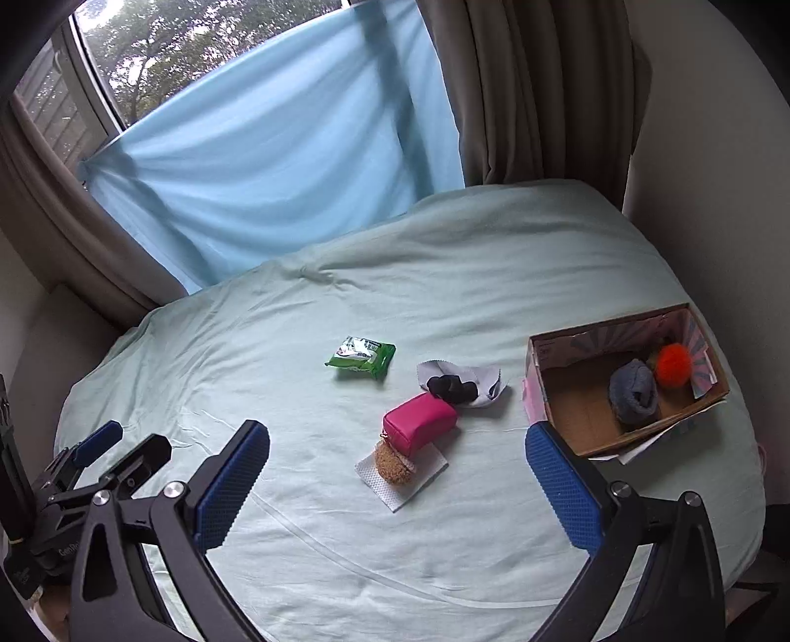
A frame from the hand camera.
estimated width of the pink leather pouch (mm) = 67
direct distance the pink leather pouch at (413,424)–the box at (572,364) (mm) = 271
depth of the box (mm) = 426
range to the pink leather pouch (mm) = 398
